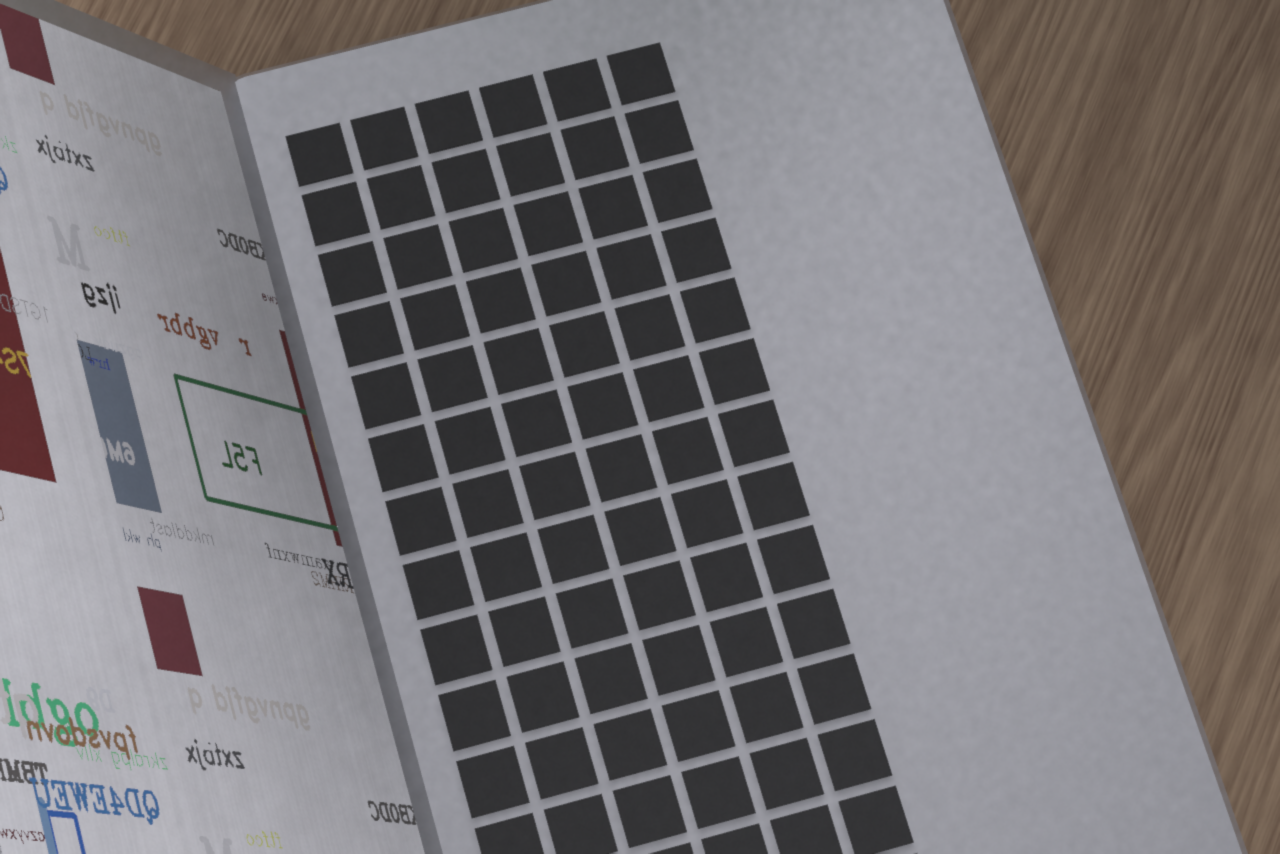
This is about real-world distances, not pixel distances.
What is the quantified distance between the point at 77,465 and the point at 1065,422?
0.919 ft

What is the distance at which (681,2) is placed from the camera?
0.995 metres

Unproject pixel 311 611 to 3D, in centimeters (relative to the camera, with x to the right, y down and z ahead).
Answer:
(-8.6, 4.8, 90.1)

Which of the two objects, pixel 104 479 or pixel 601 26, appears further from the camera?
pixel 601 26

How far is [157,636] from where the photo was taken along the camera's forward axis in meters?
0.836

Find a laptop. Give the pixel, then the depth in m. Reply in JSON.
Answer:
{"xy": [558, 454], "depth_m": 0.947}

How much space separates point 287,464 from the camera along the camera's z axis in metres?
0.921

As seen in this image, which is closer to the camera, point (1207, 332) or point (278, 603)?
point (278, 603)

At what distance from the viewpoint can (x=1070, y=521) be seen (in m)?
0.942

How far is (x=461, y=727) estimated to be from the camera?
0.919 m

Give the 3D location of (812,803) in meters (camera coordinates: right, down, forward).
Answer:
(0.046, 0.100, 0.914)

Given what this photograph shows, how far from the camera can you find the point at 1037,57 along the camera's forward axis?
1.004 metres

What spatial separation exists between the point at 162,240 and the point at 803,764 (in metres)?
0.220

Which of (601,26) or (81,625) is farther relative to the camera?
(601,26)

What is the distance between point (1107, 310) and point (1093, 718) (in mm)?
124

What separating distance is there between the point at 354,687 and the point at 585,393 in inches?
4.32

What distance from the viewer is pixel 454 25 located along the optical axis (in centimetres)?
99.2

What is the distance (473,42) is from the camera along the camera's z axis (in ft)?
3.249
